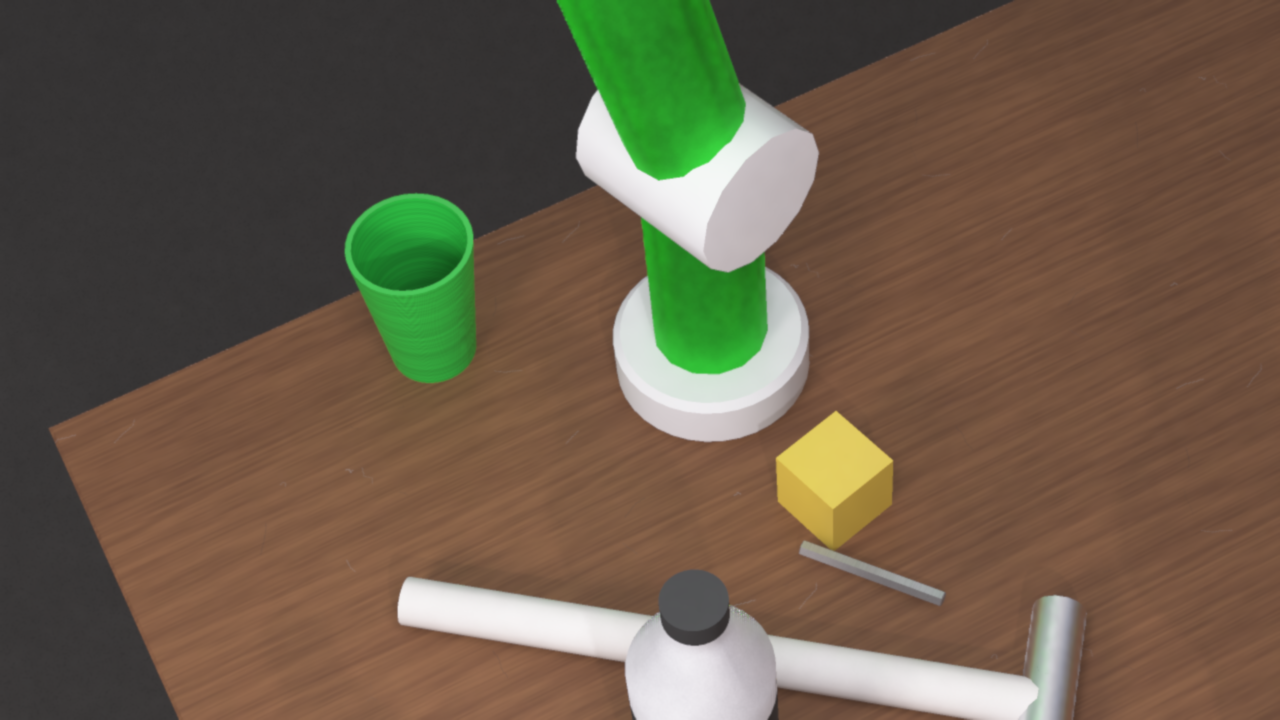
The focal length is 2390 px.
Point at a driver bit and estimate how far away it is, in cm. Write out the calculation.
Location: (872, 573)
Endpoints: (800, 546), (944, 599)
Apparent size = √((944 − 800)² + (599 − 546)²) = 153 px
Actual size ≈ 8.0 cm
Distance from the camera = focal length × actual size ÷ apparent size = 2390 × 8.0 ÷ 153 = 125.0 cm
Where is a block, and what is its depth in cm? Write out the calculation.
Location: (834, 481)
Endpoints: (801, 439), (869, 522)
Apparent size = √((869 − 801)² + (522 − 439)²) = 107 px
Actual size ≈ 5.8 cm
Distance from the camera = focal length × actual size ÷ apparent size = 2390 × 5.8 ÷ 107 = 129.6 cm
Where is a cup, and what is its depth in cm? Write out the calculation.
Location: (414, 260)
Endpoints: (407, 194), (413, 379)
Apparent size = √((413 − 407)² + (379 − 194)²) = 185 px
Actual size ≈ 10.6 cm
Distance from the camera = focal length × actual size ÷ apparent size = 2390 × 10.6 ÷ 185 = 136.9 cm
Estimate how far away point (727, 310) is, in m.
1.23
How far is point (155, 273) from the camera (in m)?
2.37
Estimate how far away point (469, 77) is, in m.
2.50
